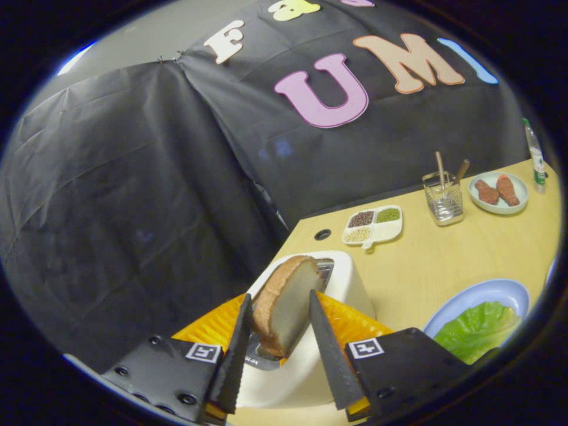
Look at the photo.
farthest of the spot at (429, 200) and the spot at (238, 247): spot at (238, 247)
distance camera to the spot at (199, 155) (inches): 28.1
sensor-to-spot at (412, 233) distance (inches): 15.3
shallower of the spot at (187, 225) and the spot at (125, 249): spot at (125, 249)
